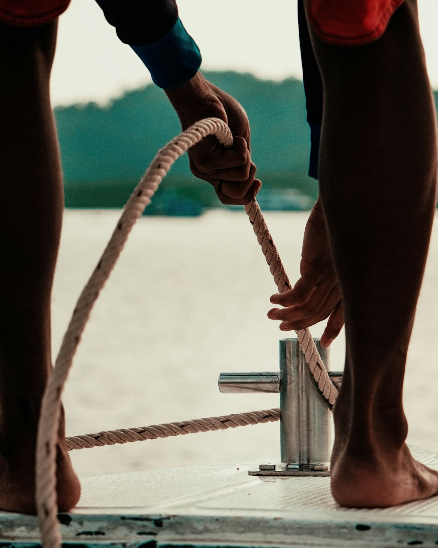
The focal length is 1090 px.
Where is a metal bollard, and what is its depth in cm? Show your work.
Position in the image: (293, 408)
Edges: (280, 340), (321, 473)
Apparent span = sqrt((321 - 280)^2 + (473 - 340)^2) = 139 px
Real span: about 17.5 cm
Depth = focal length * real span / apparent span = 1090 * 17.5 / 139 = 137.2 cm
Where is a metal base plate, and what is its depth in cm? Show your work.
Position in the image: (288, 473)
Edges: (248, 473), (329, 473)
Apparent span = 329 - 248 = 81 px
Real span: about 9.8 cm
Depth = focal length * real span / apparent span = 1090 * 9.8 / 81 = 131.9 cm
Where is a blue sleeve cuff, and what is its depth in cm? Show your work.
Position in the image: (171, 57)
Edges: (150, 74), (193, 40)
Apparent span = sqrt((193 - 150)^2 + (74 - 40)^2) = 55 px
Real span: about 6.7 cm
Depth = focal length * real span / apparent span = 1090 * 6.7 / 55 = 132.8 cm
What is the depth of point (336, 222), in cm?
103.7
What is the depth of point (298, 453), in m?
1.369
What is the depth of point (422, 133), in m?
1.038
